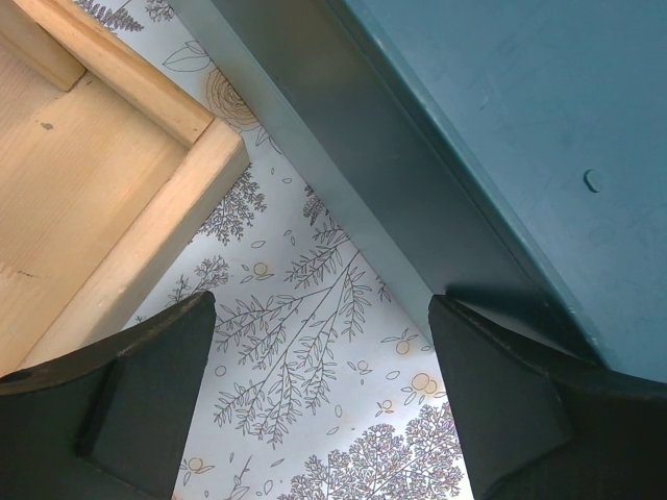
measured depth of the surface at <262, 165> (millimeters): 231
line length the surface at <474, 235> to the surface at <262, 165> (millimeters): 160
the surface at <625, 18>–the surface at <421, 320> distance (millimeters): 156
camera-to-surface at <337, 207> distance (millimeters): 204
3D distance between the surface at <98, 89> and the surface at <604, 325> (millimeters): 242
